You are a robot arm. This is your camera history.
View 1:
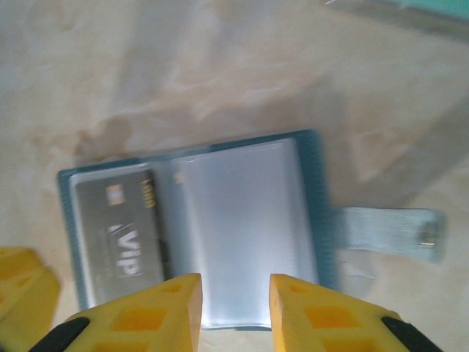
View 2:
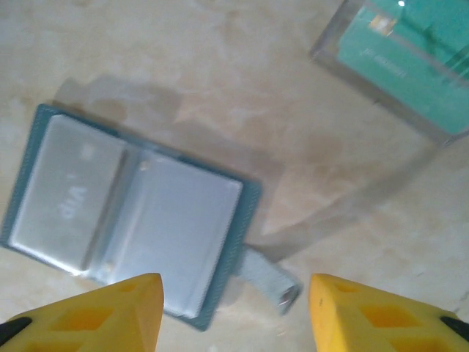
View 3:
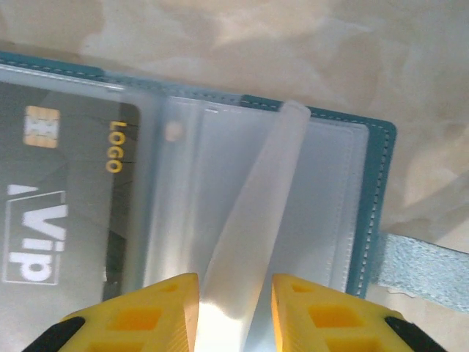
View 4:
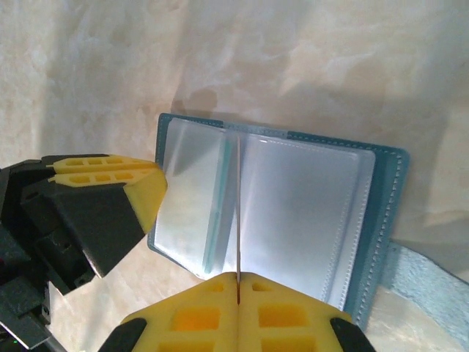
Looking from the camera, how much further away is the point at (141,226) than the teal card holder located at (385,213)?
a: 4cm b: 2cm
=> a: 4cm
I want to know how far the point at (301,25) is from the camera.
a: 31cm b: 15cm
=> b: 15cm
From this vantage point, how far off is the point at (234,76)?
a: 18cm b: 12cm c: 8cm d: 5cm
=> a: 18cm
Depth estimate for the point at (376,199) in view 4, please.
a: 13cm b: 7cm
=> a: 13cm
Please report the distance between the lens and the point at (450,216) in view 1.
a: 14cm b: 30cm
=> a: 14cm
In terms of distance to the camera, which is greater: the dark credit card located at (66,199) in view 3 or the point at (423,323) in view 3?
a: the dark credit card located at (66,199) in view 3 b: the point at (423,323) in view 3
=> b: the point at (423,323) in view 3
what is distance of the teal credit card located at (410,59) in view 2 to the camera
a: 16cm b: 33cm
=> a: 16cm
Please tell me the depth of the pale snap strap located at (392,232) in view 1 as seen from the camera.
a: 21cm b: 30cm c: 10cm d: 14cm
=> d: 14cm
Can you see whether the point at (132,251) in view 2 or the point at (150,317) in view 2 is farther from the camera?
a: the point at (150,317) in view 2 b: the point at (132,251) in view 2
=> b: the point at (132,251) in view 2
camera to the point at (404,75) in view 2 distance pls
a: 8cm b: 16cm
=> b: 16cm
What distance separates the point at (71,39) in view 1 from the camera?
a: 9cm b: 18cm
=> b: 18cm
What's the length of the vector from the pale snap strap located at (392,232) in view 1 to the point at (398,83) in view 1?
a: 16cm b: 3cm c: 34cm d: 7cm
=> d: 7cm
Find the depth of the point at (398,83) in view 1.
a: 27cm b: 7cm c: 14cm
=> c: 14cm
